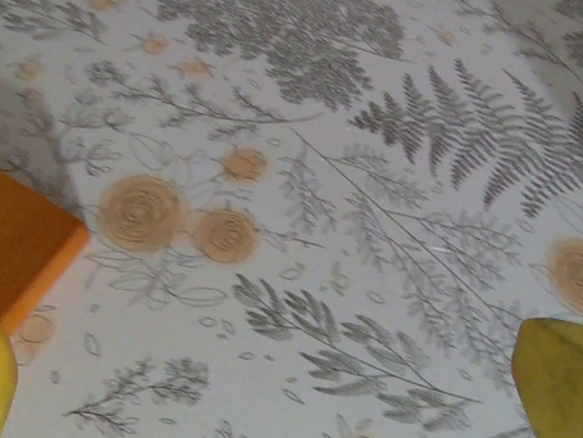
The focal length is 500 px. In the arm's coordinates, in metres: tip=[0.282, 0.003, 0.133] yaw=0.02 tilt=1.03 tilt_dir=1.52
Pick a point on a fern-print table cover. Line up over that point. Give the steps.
Fern-print table cover: at (339, 100)
Going straight down, the gripper lands at: (225, 421)
Gap right in the image ~ 0.060 m
Gap up in the image ~ 0.161 m
Image right, in the arm's axes = (cos(yaw), sin(yaw)) = (cos(0.02), sin(0.02)) = (1.000, 0.020)
Image up, in the arm's axes = (-sin(yaw), cos(yaw)) = (-0.020, 1.000)
Move = gap right * image right + gap up * image up = 0.060 * (1.000, 0.020) + 0.161 * (-0.020, 1.000) = (0.057, 0.162) m
Goal = tip + move = (0.282, 0.003) + (0.057, 0.162) = (0.339, 0.165) m
Distance to move = sqrt(0.057**2 + 0.162**2) = 0.172 m
Already lined up (within 0.02 m)? 0.172 >= 0.02, so no
